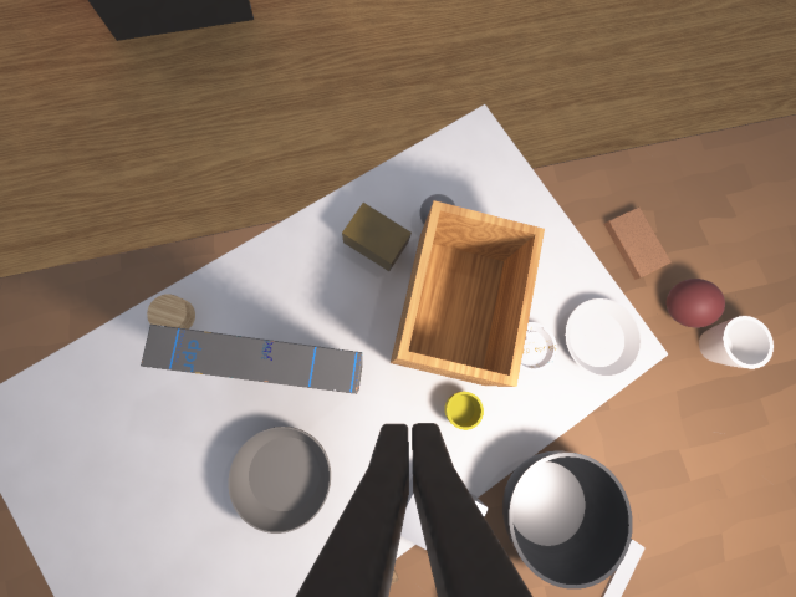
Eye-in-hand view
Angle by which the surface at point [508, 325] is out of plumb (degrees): 0 deg
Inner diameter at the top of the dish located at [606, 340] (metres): 0.09 m
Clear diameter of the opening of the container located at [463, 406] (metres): 0.03 m
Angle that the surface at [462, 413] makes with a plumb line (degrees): 90 deg
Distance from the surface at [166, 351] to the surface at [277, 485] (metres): 0.24 m
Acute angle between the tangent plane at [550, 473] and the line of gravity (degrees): 90 deg
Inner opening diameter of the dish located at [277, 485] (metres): 0.10 m
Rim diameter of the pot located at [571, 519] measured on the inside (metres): 0.12 m
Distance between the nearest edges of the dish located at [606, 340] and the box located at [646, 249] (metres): 0.05 m
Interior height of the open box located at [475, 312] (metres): 0.10 m
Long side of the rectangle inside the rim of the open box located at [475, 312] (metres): 0.14 m
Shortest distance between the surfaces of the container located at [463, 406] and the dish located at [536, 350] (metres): 0.06 m
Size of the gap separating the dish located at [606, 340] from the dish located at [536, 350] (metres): 0.01 m
